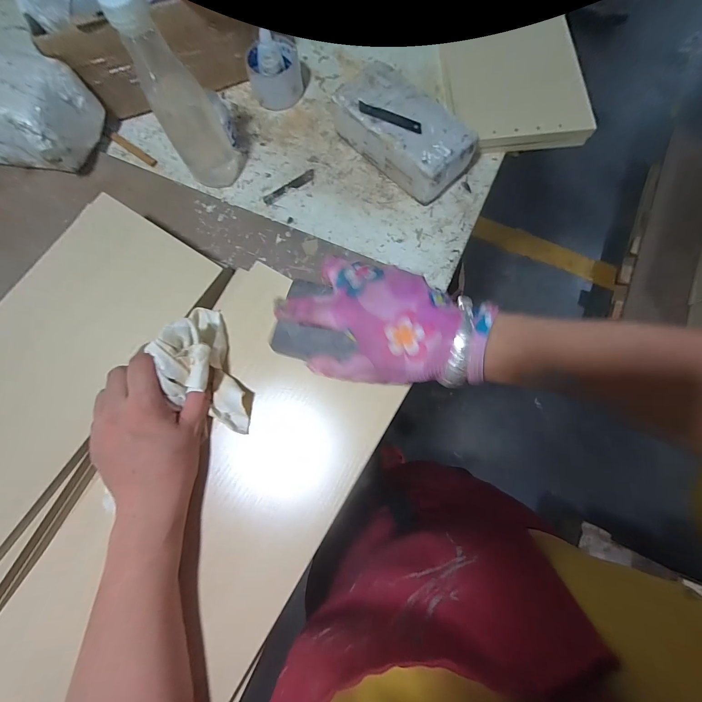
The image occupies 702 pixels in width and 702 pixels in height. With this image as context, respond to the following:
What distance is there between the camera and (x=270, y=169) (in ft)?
1.732

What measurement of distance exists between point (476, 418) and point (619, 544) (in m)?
0.556

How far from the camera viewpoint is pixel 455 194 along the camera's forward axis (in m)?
0.504

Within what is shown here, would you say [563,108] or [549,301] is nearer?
[563,108]

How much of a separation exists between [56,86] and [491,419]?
1.391 metres

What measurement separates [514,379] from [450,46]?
651 mm

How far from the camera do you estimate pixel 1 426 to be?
1.510ft

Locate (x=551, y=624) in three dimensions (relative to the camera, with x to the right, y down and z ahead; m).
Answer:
(0.098, 0.133, 0.160)

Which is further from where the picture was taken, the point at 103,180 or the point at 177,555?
the point at 103,180

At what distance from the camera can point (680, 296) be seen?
129.6 cm

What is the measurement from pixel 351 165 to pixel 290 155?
101 mm

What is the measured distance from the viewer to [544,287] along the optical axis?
1.386 m

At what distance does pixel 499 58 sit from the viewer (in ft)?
1.817

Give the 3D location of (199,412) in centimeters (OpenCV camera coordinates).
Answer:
(-12.9, 5.2, 28.0)

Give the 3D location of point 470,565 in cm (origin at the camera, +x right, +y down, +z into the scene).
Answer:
(7.7, 13.8, 21.2)

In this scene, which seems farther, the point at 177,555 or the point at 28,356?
the point at 28,356

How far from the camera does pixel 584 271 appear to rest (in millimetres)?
1398

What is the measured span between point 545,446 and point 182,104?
4.686 ft

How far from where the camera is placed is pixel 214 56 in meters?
0.518

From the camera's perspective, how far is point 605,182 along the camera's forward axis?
5.056 ft

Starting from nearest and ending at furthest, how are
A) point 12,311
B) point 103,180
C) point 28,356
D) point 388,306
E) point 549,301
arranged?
point 388,306 → point 12,311 → point 28,356 → point 103,180 → point 549,301

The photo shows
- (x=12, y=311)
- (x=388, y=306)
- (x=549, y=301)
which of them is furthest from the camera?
(x=549, y=301)

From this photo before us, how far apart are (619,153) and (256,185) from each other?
1.875m
